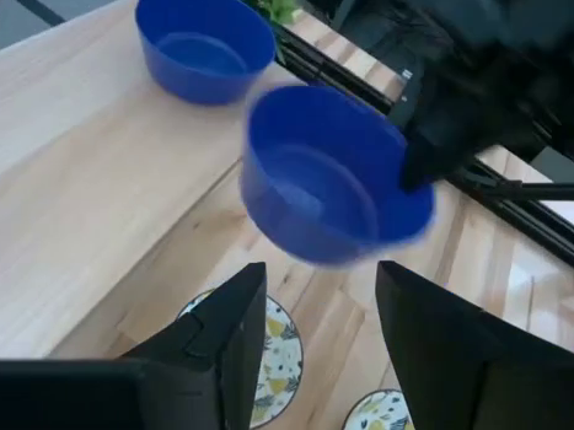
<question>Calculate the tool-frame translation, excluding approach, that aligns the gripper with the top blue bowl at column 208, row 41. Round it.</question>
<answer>0.09 metres left; 0.08 metres up</answer>
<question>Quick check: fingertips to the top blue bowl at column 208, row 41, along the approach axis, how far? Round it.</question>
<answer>0.31 metres</answer>
